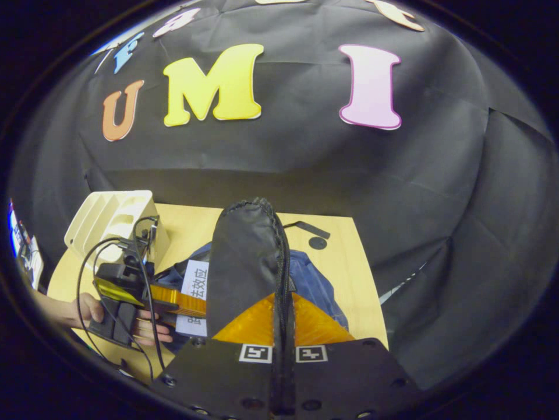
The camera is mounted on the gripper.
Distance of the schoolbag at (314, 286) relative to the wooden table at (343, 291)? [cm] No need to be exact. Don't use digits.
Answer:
Nine centimetres.
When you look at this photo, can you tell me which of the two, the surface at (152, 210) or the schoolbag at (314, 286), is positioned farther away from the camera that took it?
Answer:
The surface at (152, 210).
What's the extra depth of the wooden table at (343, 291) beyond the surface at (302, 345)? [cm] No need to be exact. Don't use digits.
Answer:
Thirty-five centimetres.
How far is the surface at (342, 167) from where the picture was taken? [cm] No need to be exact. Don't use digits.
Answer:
Fifty-four centimetres.
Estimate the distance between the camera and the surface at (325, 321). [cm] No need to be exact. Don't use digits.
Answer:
Nine centimetres.
